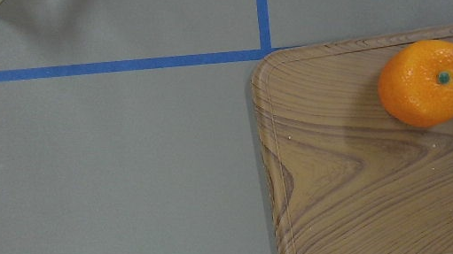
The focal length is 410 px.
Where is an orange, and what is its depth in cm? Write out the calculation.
Position in the image: (428, 82)
Opposite edges: (408, 45), (446, 120)
Apparent size = √((446 − 408)² + (120 − 45)²) = 84 px
True size ≈ 6.8 cm
Depth = focal length × true size / apparent size = 410 × 6.8 / 84 = 33.2 cm
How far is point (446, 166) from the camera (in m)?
0.371
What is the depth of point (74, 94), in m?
0.383
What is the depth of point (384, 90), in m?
0.349
